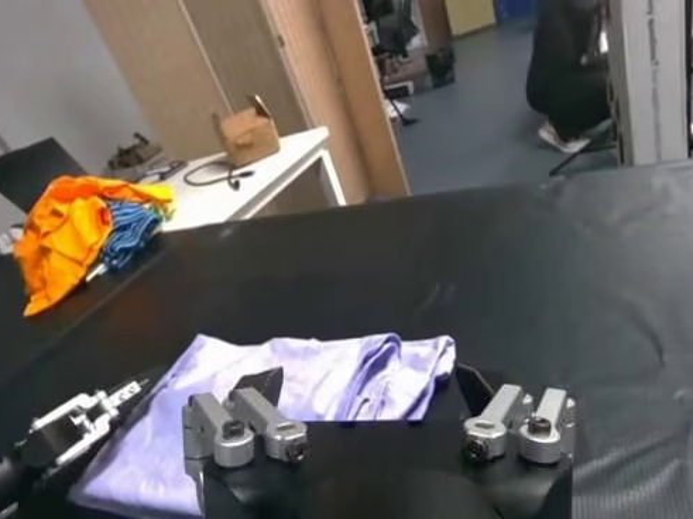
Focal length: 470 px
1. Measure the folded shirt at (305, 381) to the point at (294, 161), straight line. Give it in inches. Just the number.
37.8
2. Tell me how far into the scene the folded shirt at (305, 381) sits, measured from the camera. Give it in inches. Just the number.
14.1
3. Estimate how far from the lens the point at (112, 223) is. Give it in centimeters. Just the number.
94.2
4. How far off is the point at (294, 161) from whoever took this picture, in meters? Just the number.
1.243
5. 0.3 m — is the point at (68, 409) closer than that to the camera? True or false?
false
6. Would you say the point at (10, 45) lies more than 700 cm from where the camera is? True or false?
false
